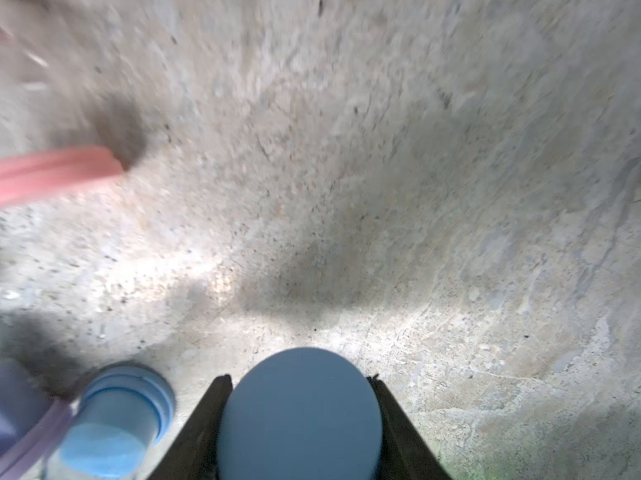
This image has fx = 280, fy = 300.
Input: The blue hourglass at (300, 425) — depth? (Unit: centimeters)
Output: It's roughly 7.2 cm from the lens.
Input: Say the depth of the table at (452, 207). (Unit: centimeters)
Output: Its depth is about 13.7 cm.
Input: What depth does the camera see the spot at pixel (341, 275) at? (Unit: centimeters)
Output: Roughly 13.6 cm from the viewpoint.
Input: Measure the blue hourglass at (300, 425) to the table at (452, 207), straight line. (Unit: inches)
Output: I get 4.3 in.
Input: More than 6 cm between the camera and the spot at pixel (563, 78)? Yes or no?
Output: Yes
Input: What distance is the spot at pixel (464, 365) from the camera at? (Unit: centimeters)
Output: Roughly 16.5 cm from the viewpoint.
